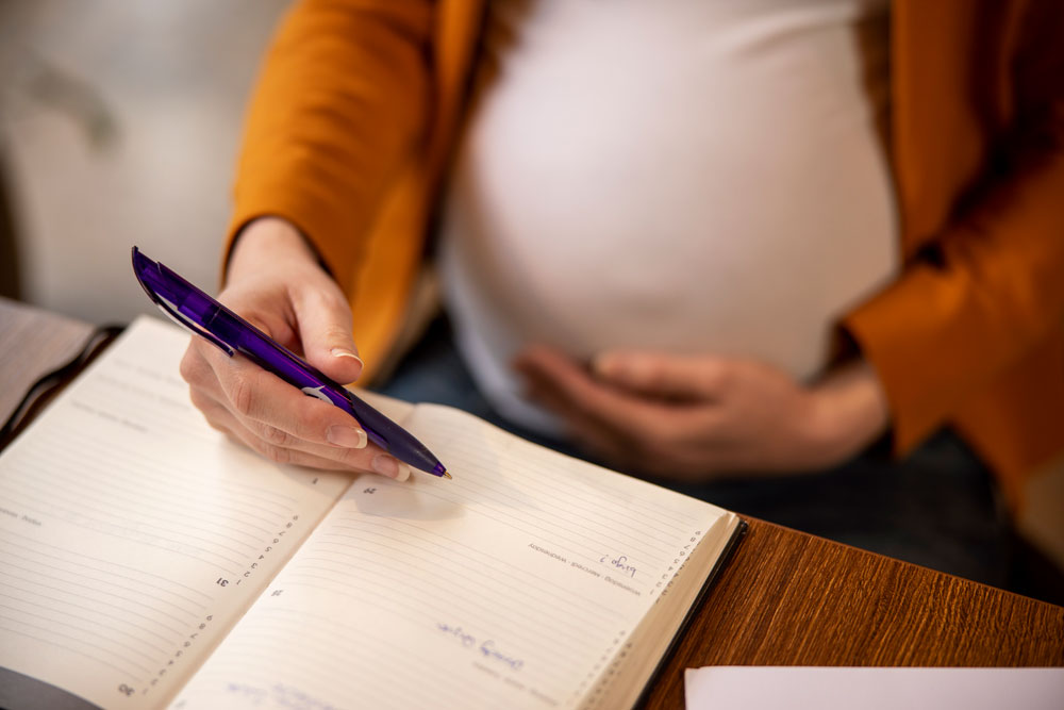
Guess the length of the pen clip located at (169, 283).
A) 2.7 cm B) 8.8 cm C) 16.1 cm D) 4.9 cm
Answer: D
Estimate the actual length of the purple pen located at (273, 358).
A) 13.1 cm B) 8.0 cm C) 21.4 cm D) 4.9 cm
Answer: A
